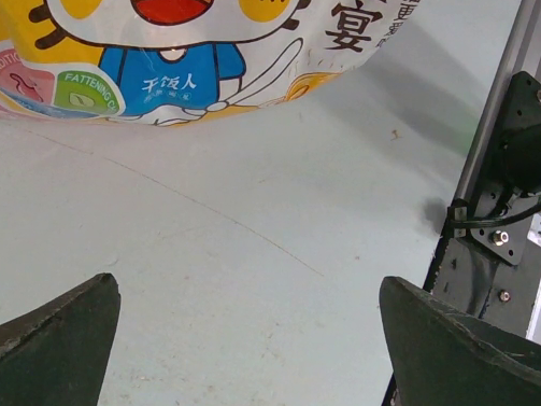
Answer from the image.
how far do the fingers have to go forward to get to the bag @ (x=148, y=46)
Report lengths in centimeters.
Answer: 10.4 centimeters
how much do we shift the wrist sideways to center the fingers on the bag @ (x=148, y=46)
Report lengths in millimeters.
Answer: 41 millimeters left
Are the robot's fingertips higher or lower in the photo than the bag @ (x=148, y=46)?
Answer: lower
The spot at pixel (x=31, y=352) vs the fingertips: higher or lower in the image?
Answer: lower
